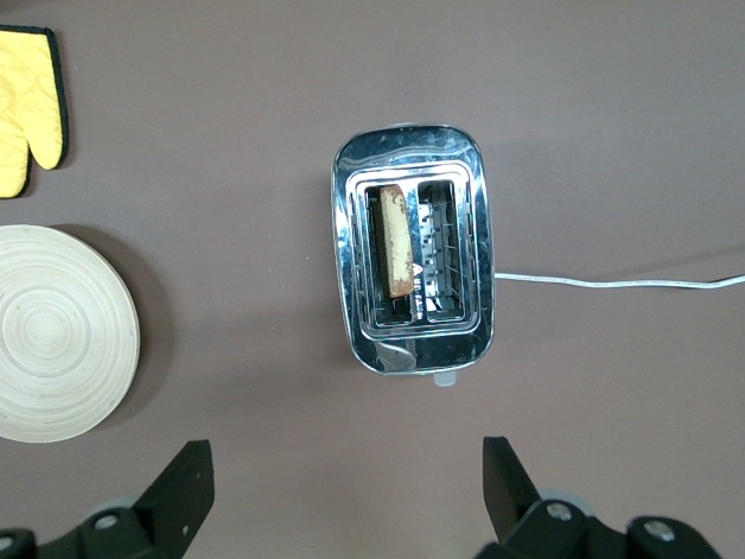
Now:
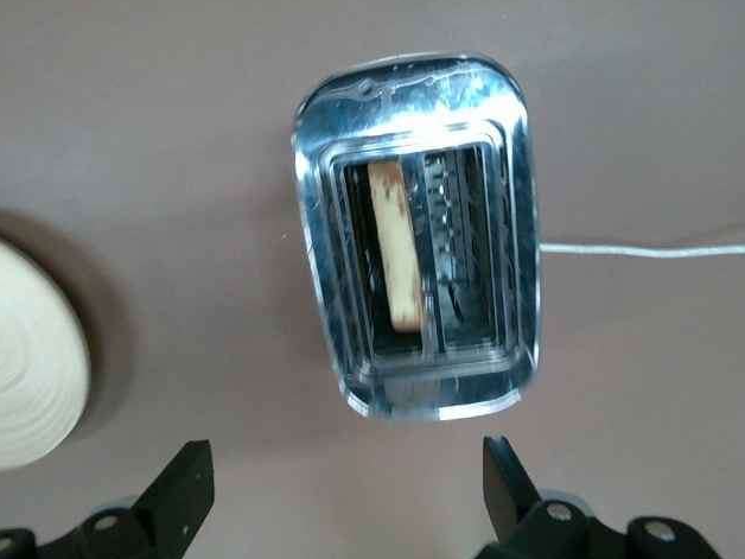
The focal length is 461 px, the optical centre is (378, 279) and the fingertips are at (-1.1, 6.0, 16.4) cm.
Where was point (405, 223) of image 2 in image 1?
[404, 217]
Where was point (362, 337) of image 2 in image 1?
[369, 308]
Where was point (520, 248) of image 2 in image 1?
[479, 248]
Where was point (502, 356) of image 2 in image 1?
[468, 326]
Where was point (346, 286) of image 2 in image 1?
[361, 271]
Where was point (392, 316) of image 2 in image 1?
[391, 282]
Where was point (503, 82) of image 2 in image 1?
[467, 141]
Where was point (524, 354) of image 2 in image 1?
[483, 322]
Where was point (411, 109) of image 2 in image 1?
[409, 154]
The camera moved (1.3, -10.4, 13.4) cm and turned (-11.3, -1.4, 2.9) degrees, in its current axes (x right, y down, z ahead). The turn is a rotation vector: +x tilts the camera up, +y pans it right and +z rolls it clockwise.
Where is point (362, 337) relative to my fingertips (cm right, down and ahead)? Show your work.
In image 1: (369, 308)
Lens distortion: small
Corrected for the turn = (369, 308) rotated by (11.3, 1.4, -2.9) degrees = (379, 217)
Shift in y = 217 − 337 = -120 px
Pixels from centre = 217 − 279 = -62 px
Depth = (focal length × move down − pixels from centre × move ahead) ÷ shift = (461 × (-10.4) − (-62) × 13.4) ÷ (-120) = (-4794.4 − (-830.8)) ÷ (-120) = -3963.6 ÷ (-120) = 33.0 cm
Right of the camera = (x − centre x) × depth ÷ focal length = (362 − 378) × 33.0 ÷ 461 = -1.1 cm
Down from the camera = (y − centre y) × depth ÷ focal length = (337 − 279) × 33.0 ÷ 461 = 4.2 cm
From the fingertips = (right, down, depth) − fingertips = (-1.1, 4.2, 33.0) − (-1.1, 6.0, 16.4) = (0.0, -1.8, 16.6) cm
Would the fingertips close on that exact spot? no
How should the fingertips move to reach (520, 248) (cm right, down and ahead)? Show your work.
In image 1: (479, 248)
Lens distortion: small
Corrected for the turn = (479, 248) rotated by (11.3, 1.4, -2.9) degrees = (491, 148)
Shift in y = 148 − 248 = -100 px
Pixels from centre = 148 − 279 = -131 px
Depth = (focal length × move down − pixels from centre × move ahead) ÷ shift = (461 × (-10.4) − (-131) × 13.4) ÷ (-100) = (-4794.4 − (-1755.4)) ÷ (-100) = -3039 ÷ (-100) = 30.4 cm
Right of the camera = (x − centre x) × depth ÷ focal length = (520 − 378) × 30.4 ÷ 461 = 9.4 cm
Down from the camera = (y − centre y) × depth ÷ focal length = (248 − 279) × 30.4 ÷ 461 = -2.0 cm
From the fingertips = (right, down, depth) − fingertips = (9.4, -2.0, 30.4) − (-1.1, 6.0, 16.4) = (10.5, -8.0, 14.0) cm
Would the fingertips close on that exact spot? no
